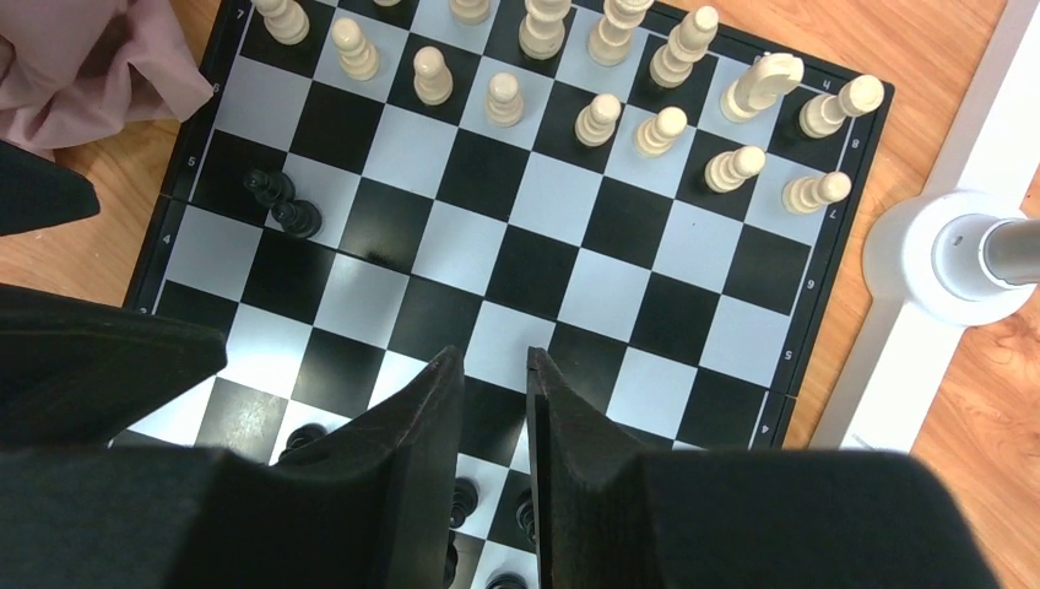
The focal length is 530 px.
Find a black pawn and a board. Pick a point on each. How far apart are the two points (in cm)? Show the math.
Black pawn: at (471, 500), depth ~ 21.4 cm
Board: at (510, 239), depth ~ 21.9 cm
Difference across the image ~ 10.7 cm
Depth difference = 21.9 - 21.4 = 0.5 cm
Distance = sqrt(difference across the image**2 + depth difference**2) = sqrt(10.7**2 + 0.5**2) = 10.7 cm
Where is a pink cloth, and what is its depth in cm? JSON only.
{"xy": [98, 73], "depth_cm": 19.9}
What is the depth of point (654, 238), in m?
0.222
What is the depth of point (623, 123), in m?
0.221
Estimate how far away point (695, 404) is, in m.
0.223
